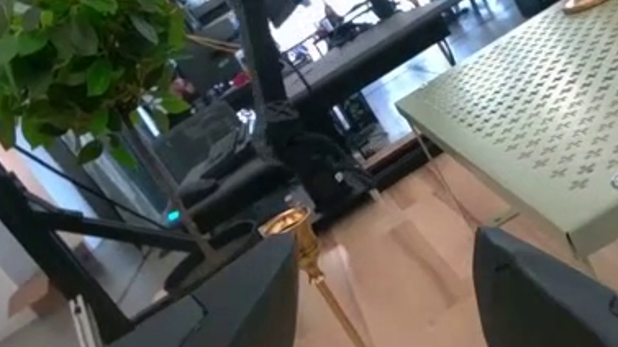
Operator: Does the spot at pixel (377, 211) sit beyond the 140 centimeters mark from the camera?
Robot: nope
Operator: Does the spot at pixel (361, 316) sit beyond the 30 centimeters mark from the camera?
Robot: yep
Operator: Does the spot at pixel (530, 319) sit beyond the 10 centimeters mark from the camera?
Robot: nope
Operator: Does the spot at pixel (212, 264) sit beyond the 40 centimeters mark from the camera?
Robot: yep
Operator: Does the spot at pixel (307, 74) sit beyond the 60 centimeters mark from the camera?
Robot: yep
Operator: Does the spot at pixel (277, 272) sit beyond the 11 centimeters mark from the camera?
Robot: nope
